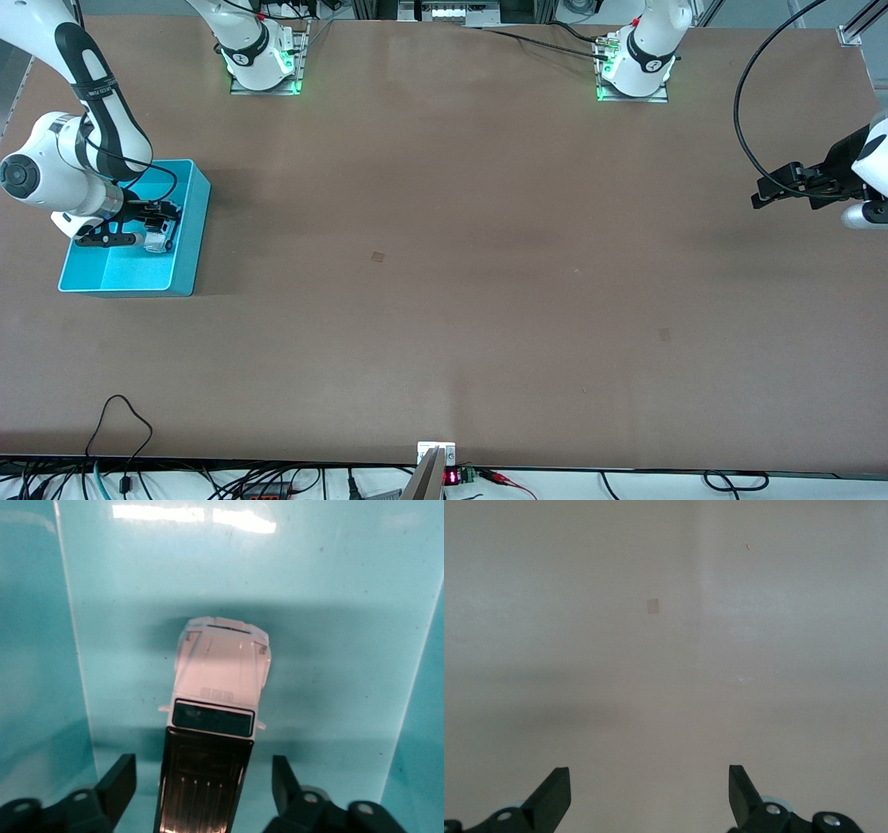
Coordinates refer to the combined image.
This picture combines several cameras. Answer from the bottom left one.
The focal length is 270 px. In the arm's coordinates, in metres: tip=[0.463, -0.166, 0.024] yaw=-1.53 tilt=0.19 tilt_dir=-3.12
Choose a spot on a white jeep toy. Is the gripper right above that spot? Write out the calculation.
White jeep toy: pixel (218, 707)
Going straight down, the gripper lands at: (205, 765)
Error right in the picture: about 0.009 m
Error up in the picture: about 0.049 m
Picture right, in the arm's axes = (cos(yaw), sin(yaw)) = (cos(-1.53), sin(-1.53)) = (0.041, -0.999)
Picture up, in the arm's axes = (-sin(yaw), cos(yaw)) = (0.999, 0.041)
Move = error right * picture right + error up * picture up = 0.009 * (0.041, -0.999) + 0.049 * (0.999, 0.041) = (0.049, -0.007) m
New position = tip + move = (0.463, -0.166) + (0.049, -0.007) = (0.512, -0.173) m
Distance to move = sqrt(0.049^2 + (-0.007)^2) = 0.049 m
Lined up (within 0.02 m)? 0.049 >= 0.02, so no
